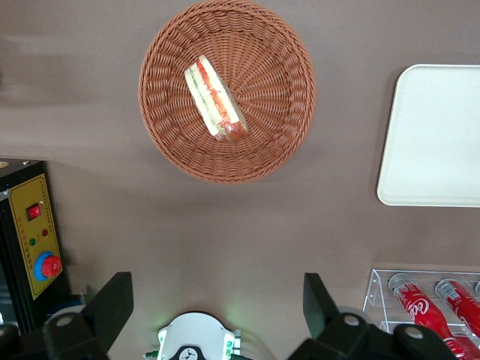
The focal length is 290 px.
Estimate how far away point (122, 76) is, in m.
0.522
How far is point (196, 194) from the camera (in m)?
0.598
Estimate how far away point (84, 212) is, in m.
0.619
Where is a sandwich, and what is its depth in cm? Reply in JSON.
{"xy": [216, 100], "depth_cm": 43.6}
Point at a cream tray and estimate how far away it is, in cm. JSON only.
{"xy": [435, 136], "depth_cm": 54.6}
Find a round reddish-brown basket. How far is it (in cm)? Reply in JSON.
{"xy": [277, 142], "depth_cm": 52.9}
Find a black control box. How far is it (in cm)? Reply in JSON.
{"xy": [30, 233], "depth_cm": 54.4}
